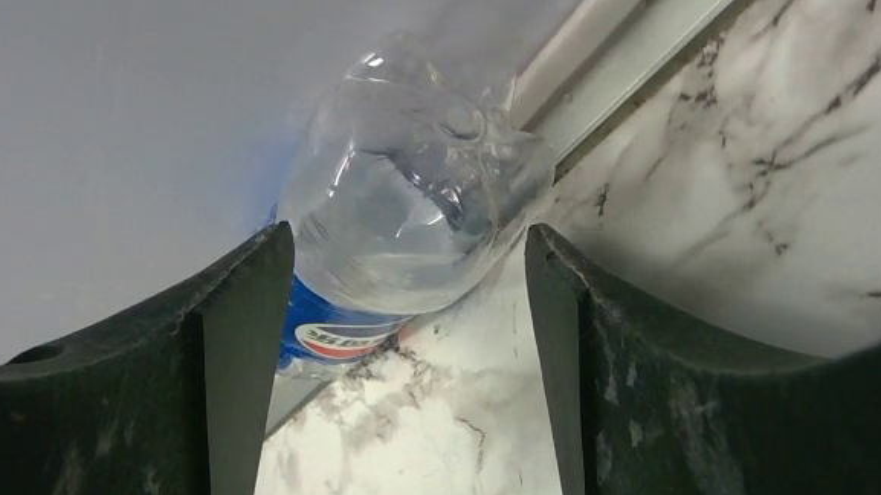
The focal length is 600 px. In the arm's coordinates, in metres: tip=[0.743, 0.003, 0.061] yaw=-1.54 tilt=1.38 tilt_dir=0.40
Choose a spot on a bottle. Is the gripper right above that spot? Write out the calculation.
Bottle: pixel (414, 187)
Going straight down, the gripper lands at: (407, 240)
Gap right in the picture ≈ 0.014 m
Gap up in the picture ≈ 0.010 m
Picture right, in the arm's axes = (cos(yaw), sin(yaw)) = (cos(-1.54), sin(-1.54)) = (0.031, -1.000)
Picture up, in the arm's axes = (-sin(yaw), cos(yaw)) = (1.000, 0.031)
Move = gap right × picture right + gap up × picture up = 0.014 × (0.031, -1.000) + 0.010 × (1.000, 0.031) = (0.010, -0.014) m
Target = tip + move = (0.743, 0.003) + (0.010, -0.014) = (0.753, -0.011) m
Distance to move = √(0.010² + (-0.014)²) = 0.017 m
Lined up (within 0.02 m)? 0.017 < 0.02, so yes
